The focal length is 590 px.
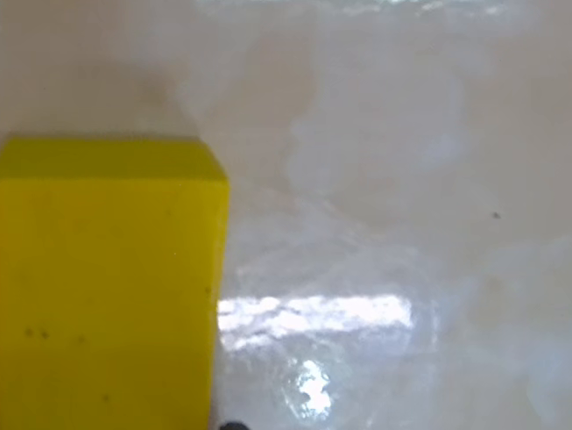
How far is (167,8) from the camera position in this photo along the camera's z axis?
0.264 feet

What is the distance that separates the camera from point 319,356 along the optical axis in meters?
0.11

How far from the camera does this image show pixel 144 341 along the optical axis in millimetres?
77

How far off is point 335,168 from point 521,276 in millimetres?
38

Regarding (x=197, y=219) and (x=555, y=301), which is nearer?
(x=197, y=219)

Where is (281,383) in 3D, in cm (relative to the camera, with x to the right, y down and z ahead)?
(-0.2, 2.7, 11.3)

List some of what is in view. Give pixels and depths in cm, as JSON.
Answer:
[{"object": "yellow block", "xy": [108, 360], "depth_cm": 7.7}]

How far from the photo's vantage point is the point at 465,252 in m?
0.11

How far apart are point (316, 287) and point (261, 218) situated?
0.01m

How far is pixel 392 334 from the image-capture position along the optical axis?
0.12 meters

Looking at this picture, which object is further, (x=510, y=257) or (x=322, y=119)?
(x=510, y=257)

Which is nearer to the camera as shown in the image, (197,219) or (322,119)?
(197,219)

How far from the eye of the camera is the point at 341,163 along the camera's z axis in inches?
3.91

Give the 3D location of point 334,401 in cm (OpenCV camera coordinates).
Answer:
(0.6, 3.0, 11.8)

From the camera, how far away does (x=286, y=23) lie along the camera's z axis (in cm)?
8.7

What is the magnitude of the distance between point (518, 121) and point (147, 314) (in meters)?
0.06

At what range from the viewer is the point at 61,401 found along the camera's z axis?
77 mm

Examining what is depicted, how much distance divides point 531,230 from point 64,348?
0.08m
